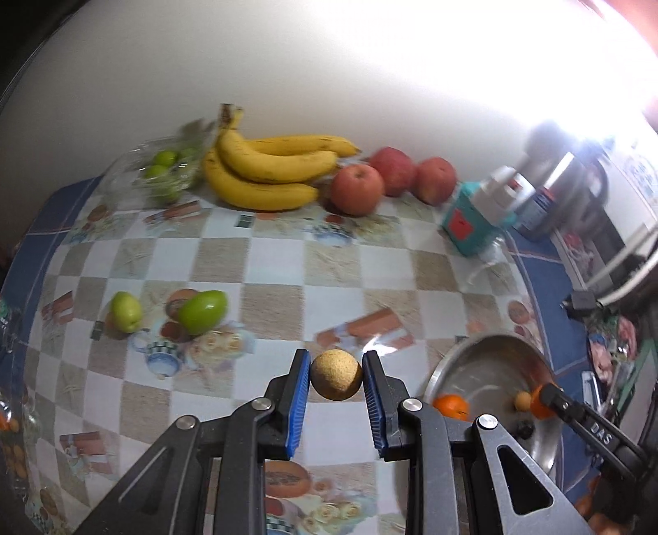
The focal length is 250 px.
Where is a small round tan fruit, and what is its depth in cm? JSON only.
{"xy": [336, 377], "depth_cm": 10.6}
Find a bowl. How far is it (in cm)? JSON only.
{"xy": [494, 340], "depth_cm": 24.4}
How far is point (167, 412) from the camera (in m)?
0.185
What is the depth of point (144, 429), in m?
0.169
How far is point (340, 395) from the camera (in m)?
0.107
